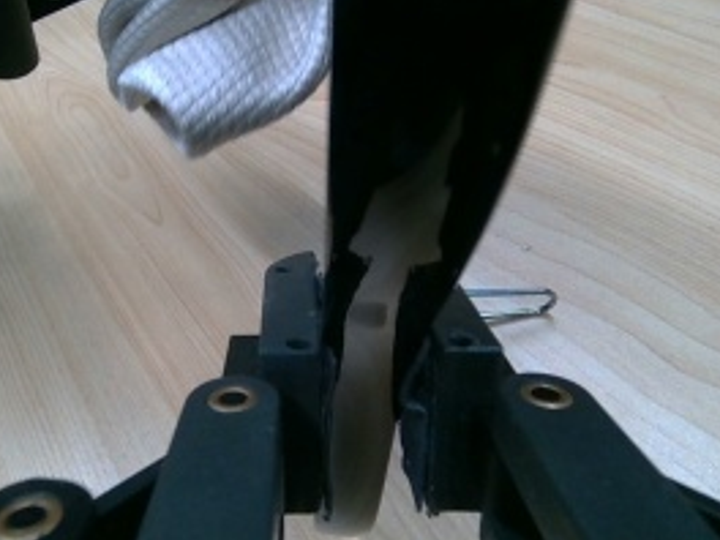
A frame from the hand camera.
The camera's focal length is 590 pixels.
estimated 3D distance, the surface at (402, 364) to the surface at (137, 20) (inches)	3.9
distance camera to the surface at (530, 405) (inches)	2.8
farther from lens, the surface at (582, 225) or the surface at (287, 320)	surface at (582, 225)
